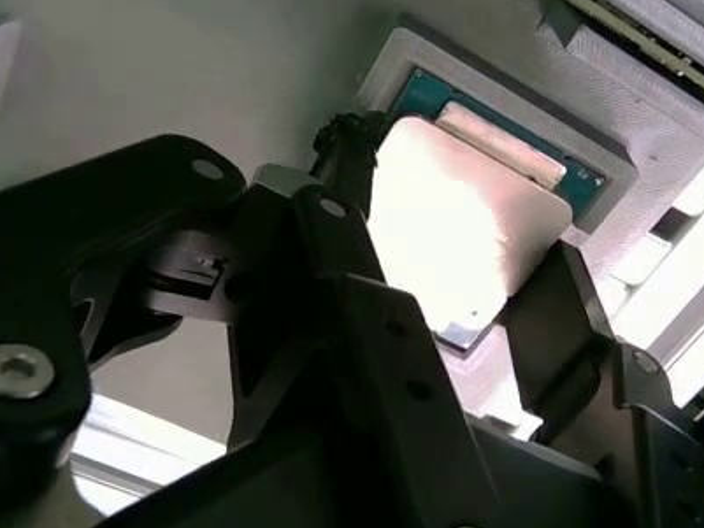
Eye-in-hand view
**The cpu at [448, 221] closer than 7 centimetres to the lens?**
no

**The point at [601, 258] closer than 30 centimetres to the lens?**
yes

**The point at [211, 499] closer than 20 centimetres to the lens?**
yes

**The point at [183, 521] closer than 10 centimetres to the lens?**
yes

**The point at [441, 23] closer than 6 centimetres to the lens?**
no

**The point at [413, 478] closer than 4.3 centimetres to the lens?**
no

